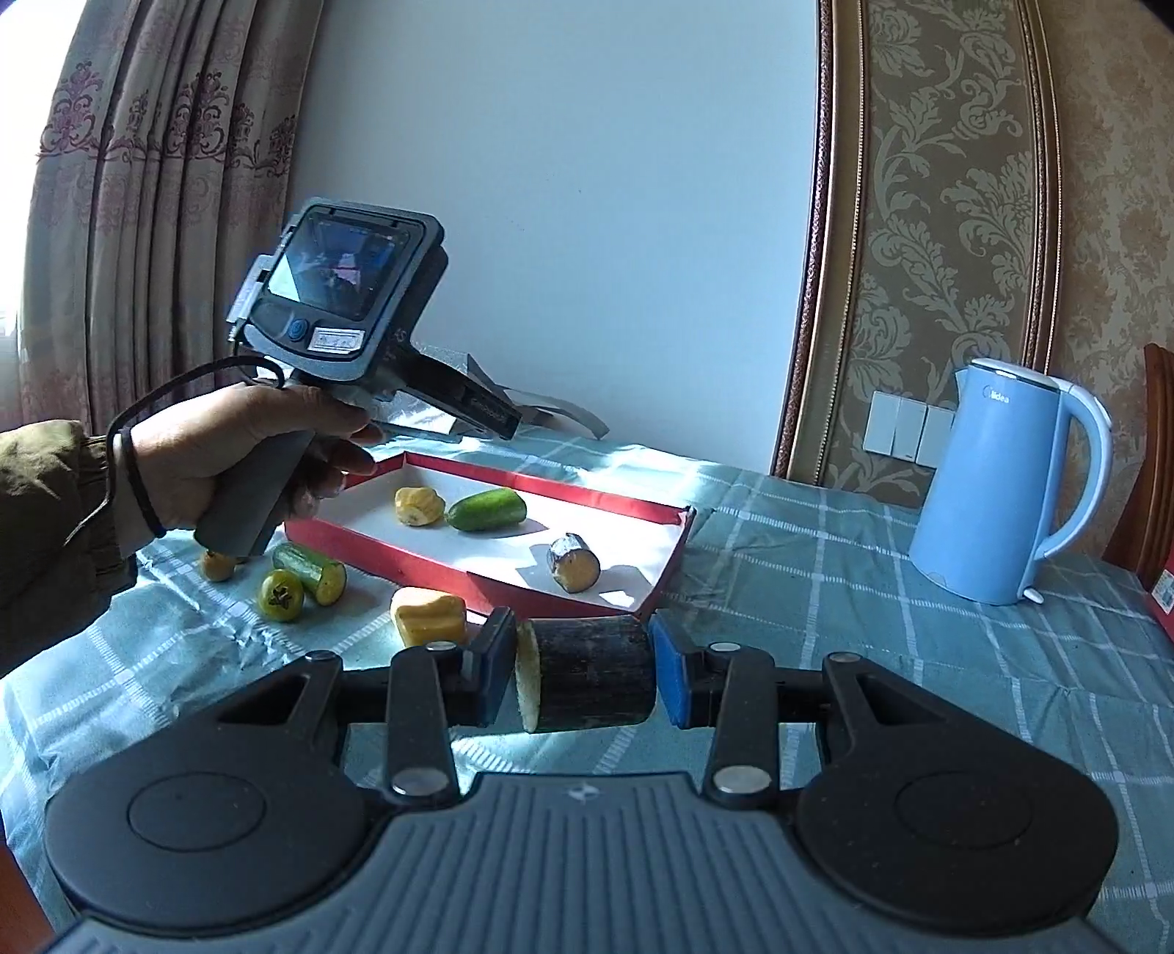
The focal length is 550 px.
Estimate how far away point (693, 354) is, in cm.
87.6
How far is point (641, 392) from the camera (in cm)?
92.9
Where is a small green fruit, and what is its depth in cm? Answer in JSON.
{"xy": [279, 596], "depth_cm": 31.2}
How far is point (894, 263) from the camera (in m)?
0.64
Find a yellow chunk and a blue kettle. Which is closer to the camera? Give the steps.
Yellow chunk: at (428, 615), depth ≈ 32.5 cm
Blue kettle: at (1006, 483), depth ≈ 40.7 cm
Comparison: 32.5 < 40.7
Answer: yellow chunk
